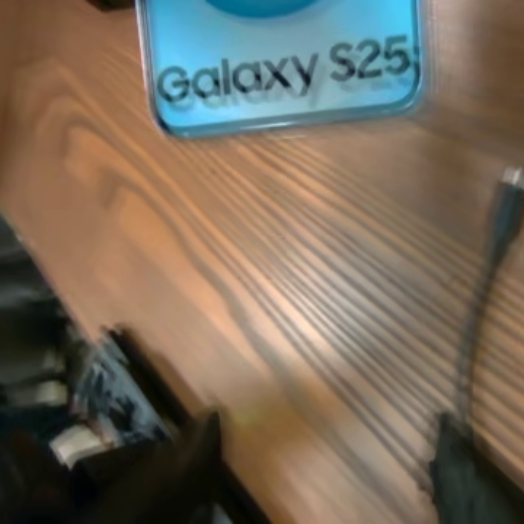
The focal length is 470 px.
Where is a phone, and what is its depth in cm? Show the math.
Pixel: (256, 64)
Edge pixels: (144, 68), (422, 68)
Apparent size = 422 − 144 = 278 px
Physical size ≈ 6.8 cm
Distance from the camera = focal length × physical size ÷ apparent size = 470 × 6.8 ÷ 278 = 11.5 cm
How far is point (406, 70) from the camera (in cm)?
10.7
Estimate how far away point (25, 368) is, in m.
2.26
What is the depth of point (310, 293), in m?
0.29
